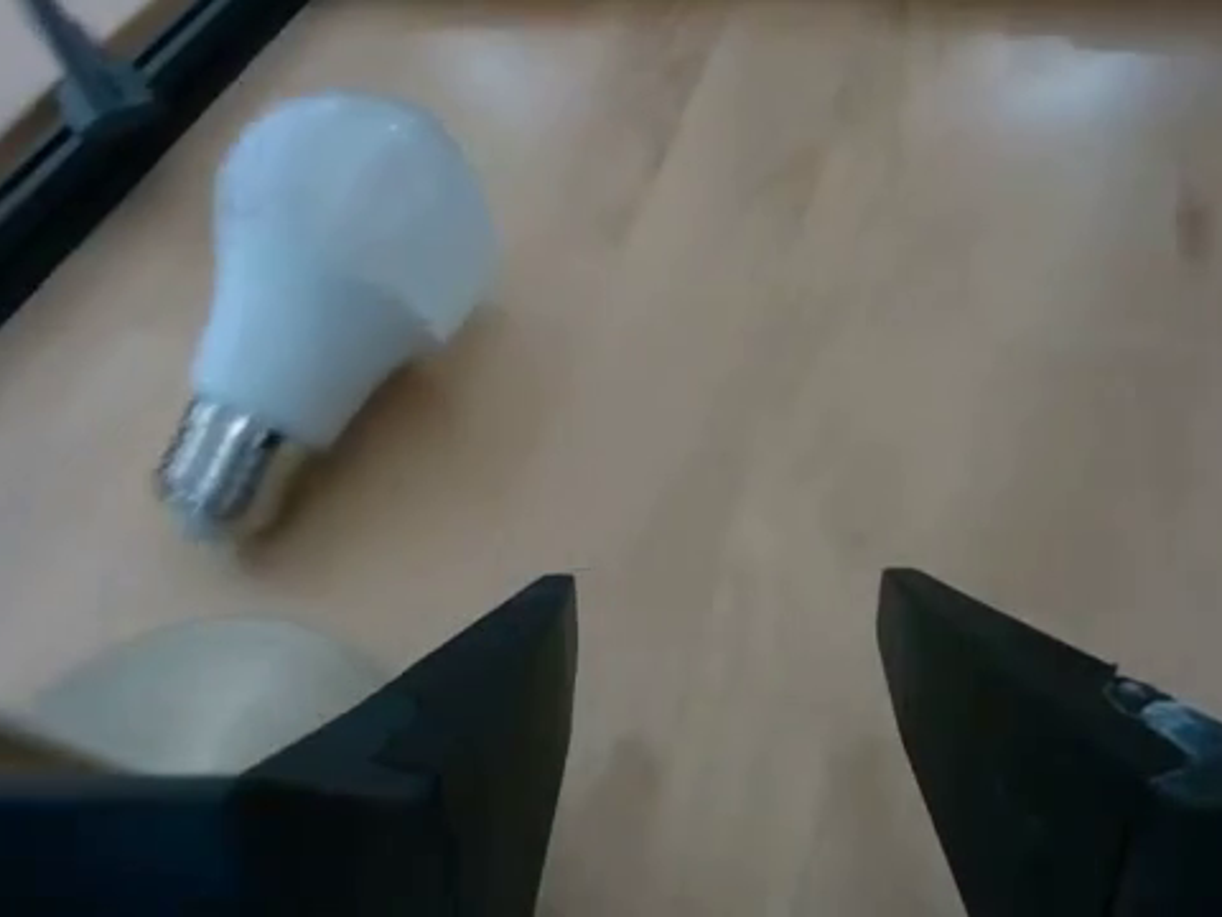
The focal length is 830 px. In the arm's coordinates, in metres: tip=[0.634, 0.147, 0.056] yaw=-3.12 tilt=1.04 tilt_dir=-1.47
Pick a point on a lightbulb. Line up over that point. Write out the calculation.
Lightbulb: pixel (355, 230)
Going straight down, the gripper lands at: (743, 713)
Offset right in the picture ≈ -0.066 m
Offset up in the picture ≈ 0.081 m
Picture right, in the arm's axes = (cos(yaw), sin(yaw)) = (cos(-3.12), sin(-3.12)) = (-1.000, -0.022)
Picture up, in the arm's axes = (-sin(yaw), cos(yaw)) = (0.022, -1.000)
Move = offset right · picture right + offset up · picture up = -0.066 · (-1.000, -0.022) + 0.081 · (0.022, -1.000) = (0.068, -0.080) m
Target = tip + move = (0.634, 0.147) + (0.068, -0.080) = (0.702, 0.067) m
Distance to move = √(0.068² + (-0.080)²) = 0.105 m
Lined up already (within 0.02 m)? 0.105 ≥ 0.02, so no
